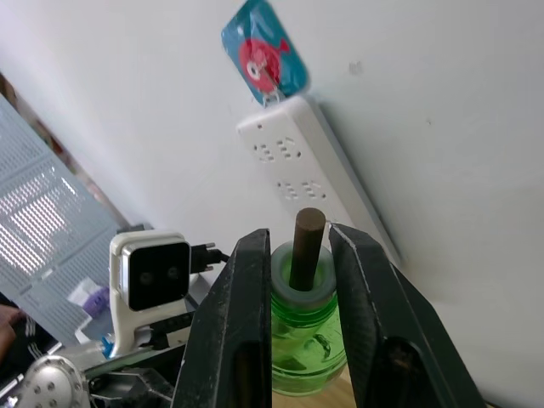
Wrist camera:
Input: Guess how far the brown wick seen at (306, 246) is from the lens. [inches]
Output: about 3.3in
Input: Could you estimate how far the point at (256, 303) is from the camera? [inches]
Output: about 2.6in
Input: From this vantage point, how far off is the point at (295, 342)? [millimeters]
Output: about 100mm
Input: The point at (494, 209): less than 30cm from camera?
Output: yes
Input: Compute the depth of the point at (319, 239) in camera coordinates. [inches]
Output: about 3.3in
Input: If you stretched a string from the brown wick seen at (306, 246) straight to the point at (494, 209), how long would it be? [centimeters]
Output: about 19.0cm
